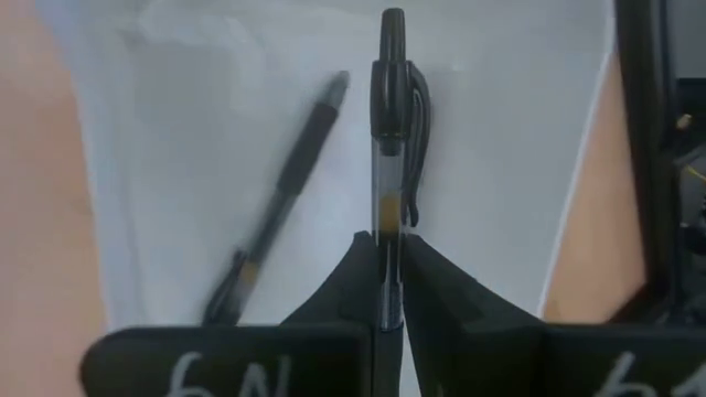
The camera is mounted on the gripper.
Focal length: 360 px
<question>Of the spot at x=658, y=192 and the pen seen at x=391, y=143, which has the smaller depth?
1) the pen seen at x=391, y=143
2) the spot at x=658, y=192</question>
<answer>1)</answer>
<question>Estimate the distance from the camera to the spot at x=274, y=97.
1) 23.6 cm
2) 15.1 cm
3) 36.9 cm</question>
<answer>2)</answer>
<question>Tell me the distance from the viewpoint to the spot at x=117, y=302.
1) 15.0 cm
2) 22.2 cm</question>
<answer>1)</answer>
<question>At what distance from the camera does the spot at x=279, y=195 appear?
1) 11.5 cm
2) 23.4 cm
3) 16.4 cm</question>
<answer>3)</answer>
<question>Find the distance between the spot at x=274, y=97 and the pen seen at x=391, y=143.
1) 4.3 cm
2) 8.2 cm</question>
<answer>2)</answer>
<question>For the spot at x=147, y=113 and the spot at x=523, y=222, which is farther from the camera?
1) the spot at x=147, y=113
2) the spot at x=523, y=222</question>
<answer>2)</answer>
